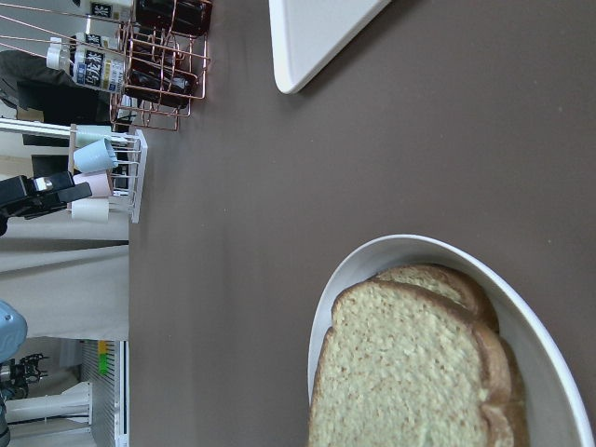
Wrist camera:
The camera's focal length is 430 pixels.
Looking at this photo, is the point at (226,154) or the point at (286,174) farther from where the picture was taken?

The point at (226,154).

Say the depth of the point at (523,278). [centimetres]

20.7 centimeters.

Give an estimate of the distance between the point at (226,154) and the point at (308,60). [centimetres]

22.2 centimeters.

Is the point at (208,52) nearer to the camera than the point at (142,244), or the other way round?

The point at (208,52).

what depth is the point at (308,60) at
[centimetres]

39.0 centimeters.

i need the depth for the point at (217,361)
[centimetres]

58.6 centimeters.

